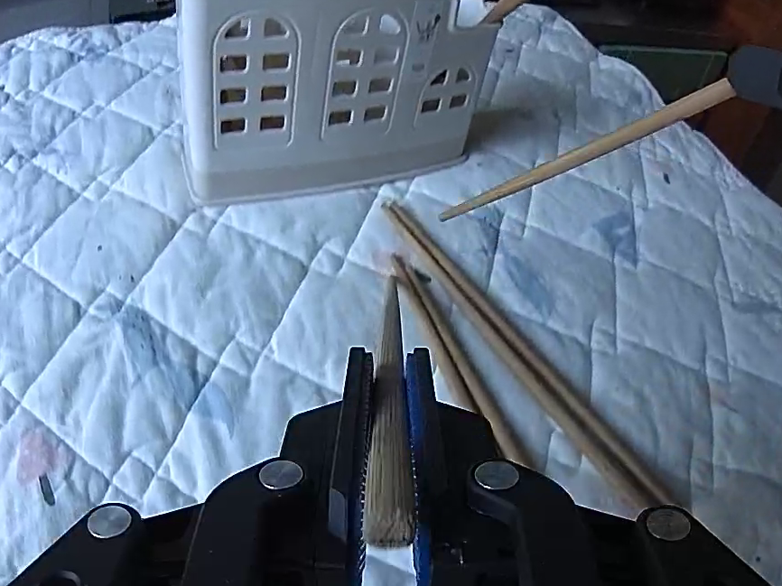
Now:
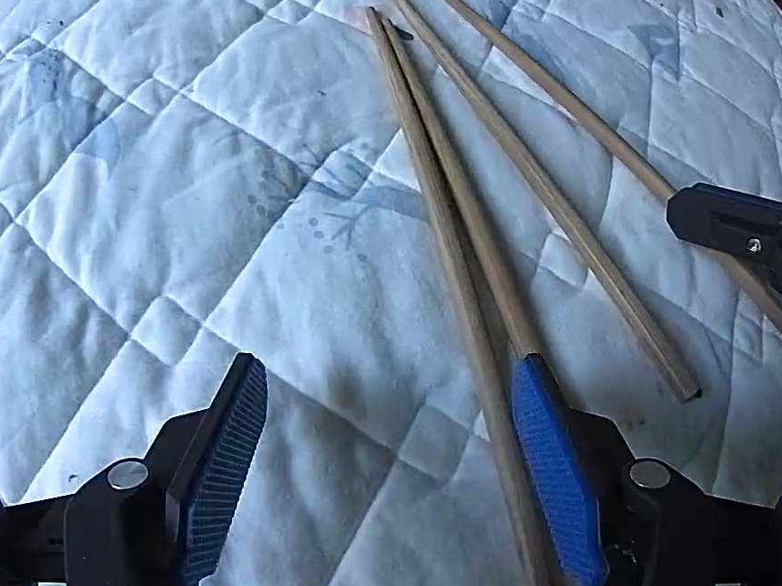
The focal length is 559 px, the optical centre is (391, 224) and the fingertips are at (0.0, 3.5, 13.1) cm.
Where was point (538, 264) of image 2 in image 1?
[547, 456]
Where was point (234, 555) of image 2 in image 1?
out of view
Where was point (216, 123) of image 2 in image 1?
[301, 382]
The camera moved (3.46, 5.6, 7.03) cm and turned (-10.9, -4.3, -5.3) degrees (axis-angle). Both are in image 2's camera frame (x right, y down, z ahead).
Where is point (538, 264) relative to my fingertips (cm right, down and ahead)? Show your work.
In image 1: (547, 456)
Lens distortion: too large to triangulate
Depth by eye ≈ 17.4 cm
Right of the camera = (x - centre x) × depth / focal length = (538 - 391) × 17.4 / 559 = 4.6 cm
Down from the camera = (y - centre y) × depth / focal length = (264 - 224) × 17.4 / 559 = 1.2 cm
From the fingertips = (right, down, depth) - fingertips = (4.6, 1.2, 17.4) - (0.0, 3.5, 13.1) = (4.6, -2.3, 4.3) cm
Would the fingertips close on that exact spot? no
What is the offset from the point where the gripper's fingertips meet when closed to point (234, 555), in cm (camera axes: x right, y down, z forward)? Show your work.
In image 1: out of view, so can't triangulate
Depth by eye ≈ 11.1 cm
Right of the camera ≈ -3.7 cm
Down from the camera ≈ 7.8 cm
From the fingertips = (right, down, depth) - fingertips = (-3.7, 7.8, 11.1) - (0.0, 3.5, 13.1) = (-3.7, 4.3, -2.0) cm
Would the fingertips close on that exact spot? no
